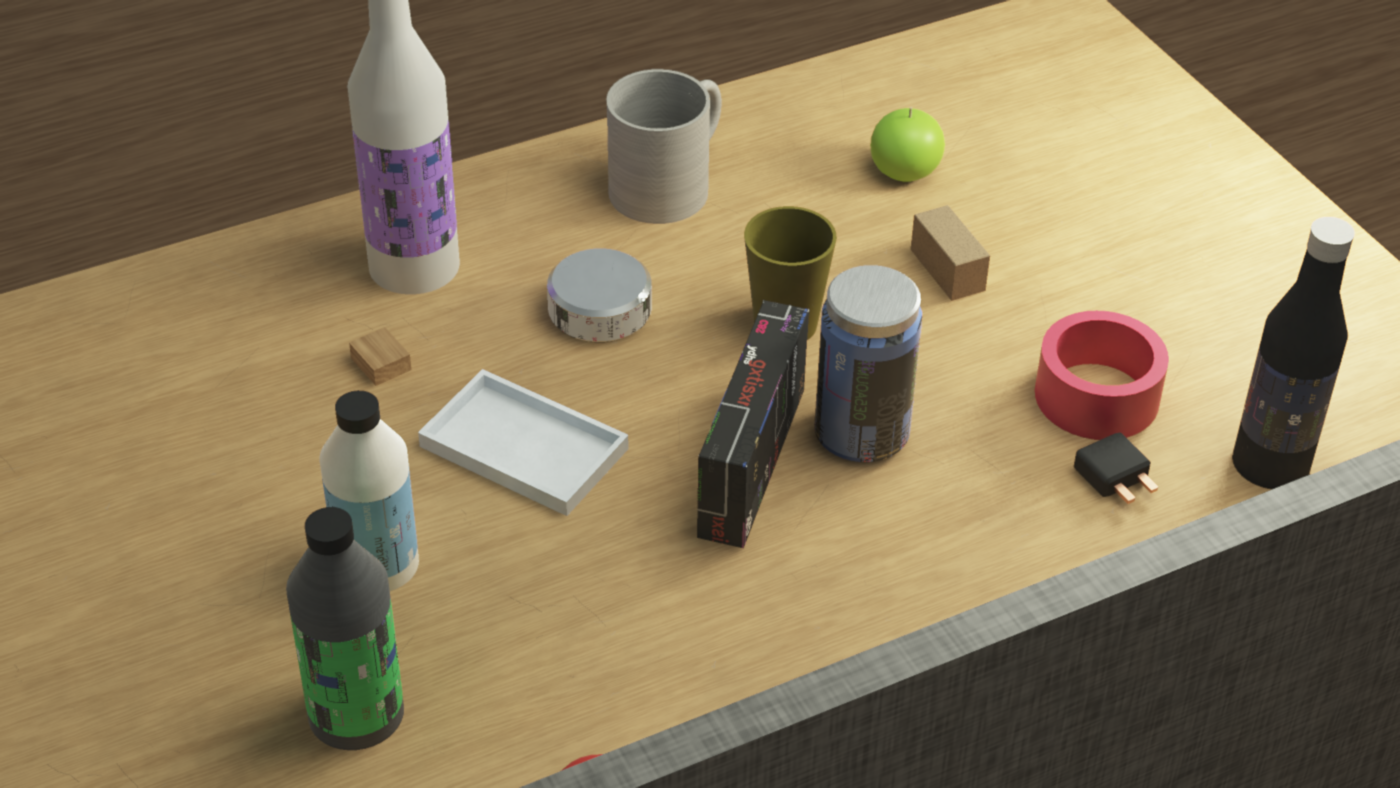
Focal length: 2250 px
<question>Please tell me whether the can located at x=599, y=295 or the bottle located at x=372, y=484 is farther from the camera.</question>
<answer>the can</answer>
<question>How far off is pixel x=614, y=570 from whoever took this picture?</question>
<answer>approximately 1.65 m</answer>
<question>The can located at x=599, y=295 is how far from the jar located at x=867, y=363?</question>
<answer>approximately 0.27 m</answer>
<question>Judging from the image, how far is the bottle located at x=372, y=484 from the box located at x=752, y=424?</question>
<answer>approximately 0.28 m</answer>
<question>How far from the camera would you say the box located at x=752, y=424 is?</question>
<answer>approximately 1.64 m</answer>
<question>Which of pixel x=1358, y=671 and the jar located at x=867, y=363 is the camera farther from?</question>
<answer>the jar located at x=867, y=363</answer>
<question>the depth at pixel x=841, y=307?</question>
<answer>approximately 1.65 m</answer>
